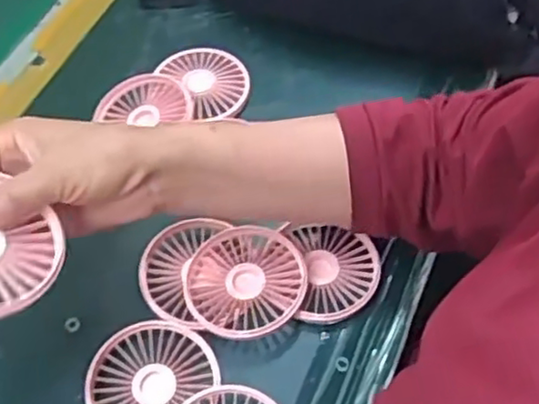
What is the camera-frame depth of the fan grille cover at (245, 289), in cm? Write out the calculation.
Opposite edges: (183, 282), (307, 282)
Real size across the view ~ 9.2 cm
Apparent size = 307 - 183 = 124 px
Focal length ~ 660 px
Depth = focal length * real size / apparent size = 660 * 9.2 / 124 = 49.0 cm
